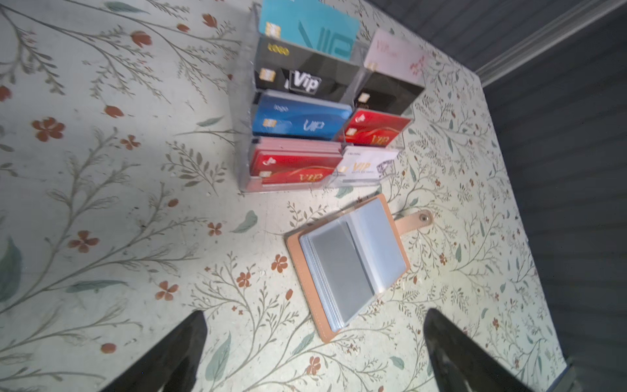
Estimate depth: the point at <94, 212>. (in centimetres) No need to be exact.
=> 16 centimetres
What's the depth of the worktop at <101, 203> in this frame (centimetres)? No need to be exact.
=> 16 centimetres
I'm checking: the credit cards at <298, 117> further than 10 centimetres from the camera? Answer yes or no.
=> yes
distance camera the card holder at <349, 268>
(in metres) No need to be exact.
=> 0.24 metres
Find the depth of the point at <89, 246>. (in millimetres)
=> 153 millimetres
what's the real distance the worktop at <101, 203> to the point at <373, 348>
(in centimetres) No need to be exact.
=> 29 centimetres
